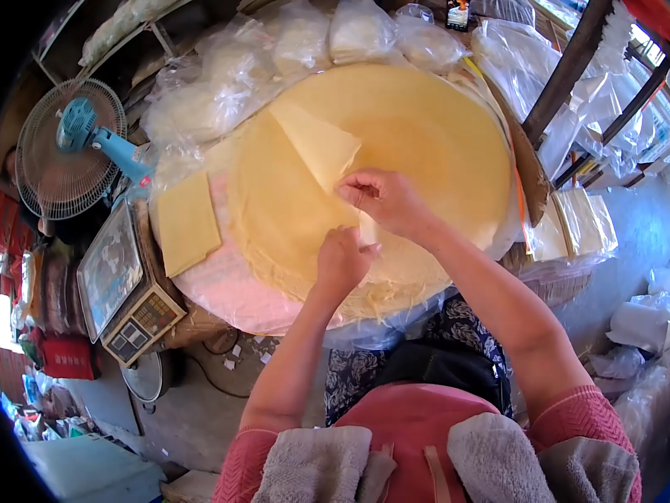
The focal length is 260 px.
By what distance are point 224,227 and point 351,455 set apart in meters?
0.439

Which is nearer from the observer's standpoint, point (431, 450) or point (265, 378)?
point (431, 450)

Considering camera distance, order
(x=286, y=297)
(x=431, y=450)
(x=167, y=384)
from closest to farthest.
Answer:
(x=431, y=450), (x=286, y=297), (x=167, y=384)

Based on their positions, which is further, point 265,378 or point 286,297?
point 286,297

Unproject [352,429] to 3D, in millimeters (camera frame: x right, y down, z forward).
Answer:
(13, 177, 214)

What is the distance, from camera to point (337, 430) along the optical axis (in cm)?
21.5

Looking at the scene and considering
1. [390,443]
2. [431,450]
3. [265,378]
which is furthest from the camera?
[265,378]

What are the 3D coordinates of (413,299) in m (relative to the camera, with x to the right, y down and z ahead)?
(0.131, 0.082, 0.416)

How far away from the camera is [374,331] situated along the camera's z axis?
1.450ft

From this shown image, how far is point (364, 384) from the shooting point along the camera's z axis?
43.8 cm

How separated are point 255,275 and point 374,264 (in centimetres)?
20.7

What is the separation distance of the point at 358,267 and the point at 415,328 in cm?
25.6

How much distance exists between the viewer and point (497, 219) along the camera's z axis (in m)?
0.409

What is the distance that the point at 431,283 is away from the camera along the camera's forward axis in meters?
0.407

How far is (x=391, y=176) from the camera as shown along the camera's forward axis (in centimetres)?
27.7

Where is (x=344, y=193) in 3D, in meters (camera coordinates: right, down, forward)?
(0.010, -0.070, 0.311)

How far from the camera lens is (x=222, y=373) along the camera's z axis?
2.991 ft

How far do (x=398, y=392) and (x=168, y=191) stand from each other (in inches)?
24.94

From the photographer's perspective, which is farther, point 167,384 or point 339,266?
point 167,384

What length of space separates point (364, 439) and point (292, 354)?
0.142 metres

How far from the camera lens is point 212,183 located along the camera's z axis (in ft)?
1.674

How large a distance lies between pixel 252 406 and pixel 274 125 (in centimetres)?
52.9

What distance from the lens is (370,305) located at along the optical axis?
417 mm
